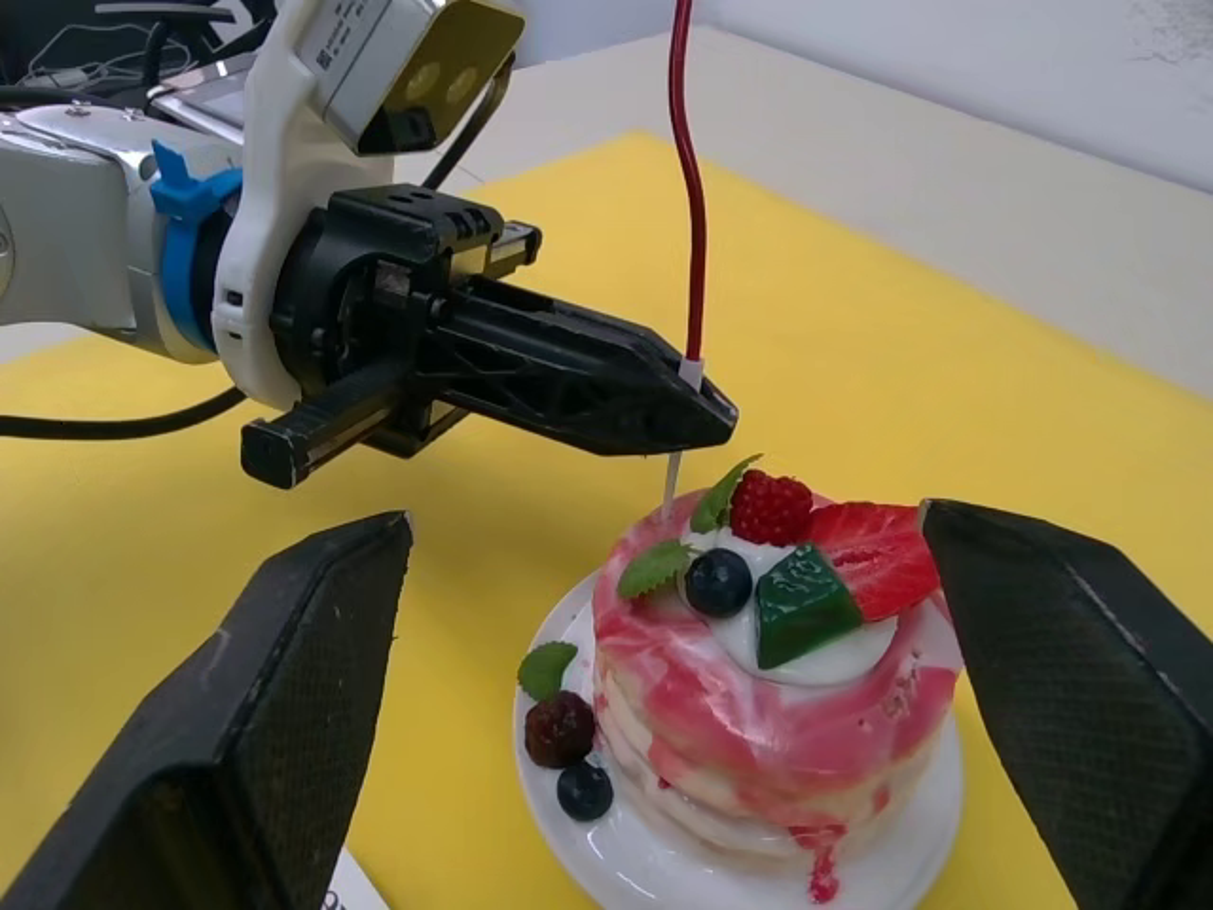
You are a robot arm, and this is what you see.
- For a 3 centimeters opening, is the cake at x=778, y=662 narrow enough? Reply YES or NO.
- NO
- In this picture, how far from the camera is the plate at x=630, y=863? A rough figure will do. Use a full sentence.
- The camera sees the plate at x=630, y=863 at a depth of 18 centimeters.
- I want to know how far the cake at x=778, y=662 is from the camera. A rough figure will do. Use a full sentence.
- The camera sees the cake at x=778, y=662 at a depth of 15 centimeters.
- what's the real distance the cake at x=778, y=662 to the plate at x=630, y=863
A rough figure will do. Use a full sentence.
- The vector from the cake at x=778, y=662 to the plate at x=630, y=863 has a length of 7 centimeters.
